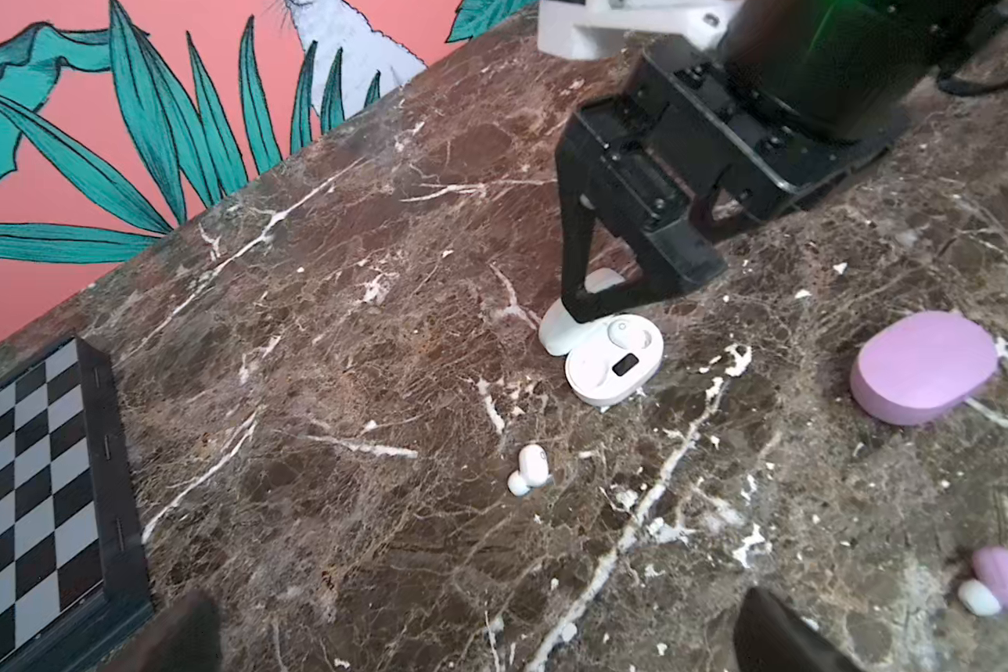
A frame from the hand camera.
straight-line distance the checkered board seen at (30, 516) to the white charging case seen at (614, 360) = 39cm
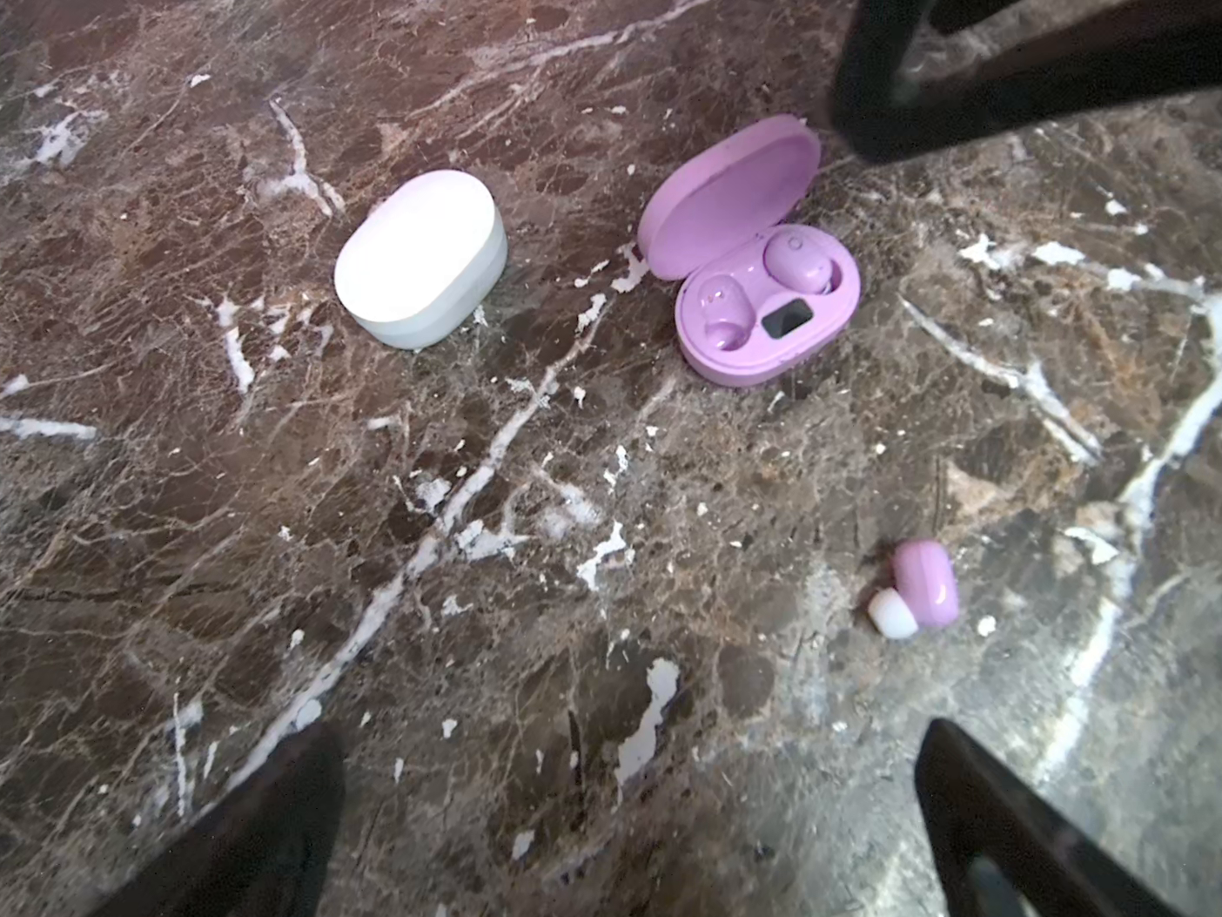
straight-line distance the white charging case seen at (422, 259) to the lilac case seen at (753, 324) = 11cm
